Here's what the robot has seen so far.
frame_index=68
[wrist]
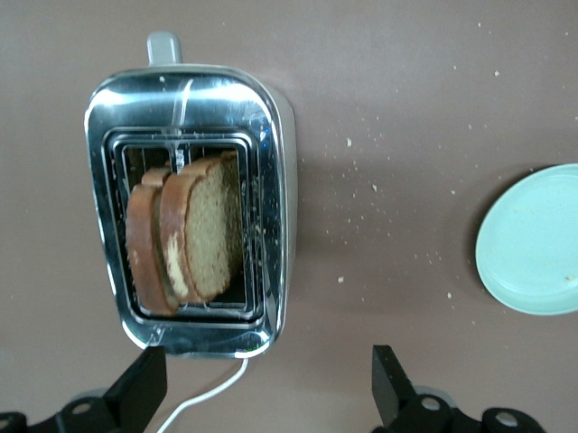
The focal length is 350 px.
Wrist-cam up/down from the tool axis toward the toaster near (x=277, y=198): Up.
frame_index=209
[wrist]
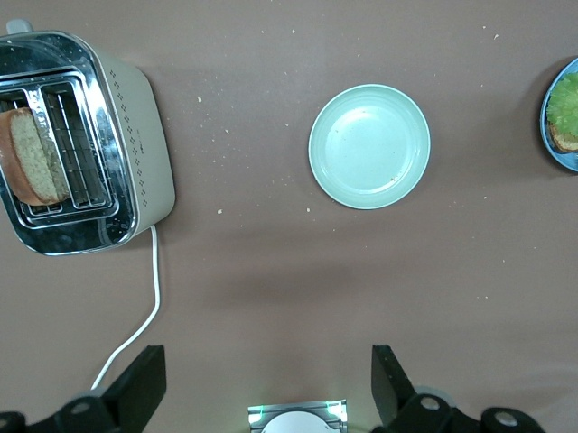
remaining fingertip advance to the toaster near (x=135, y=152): 27.8 cm.
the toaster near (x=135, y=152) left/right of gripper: Left.
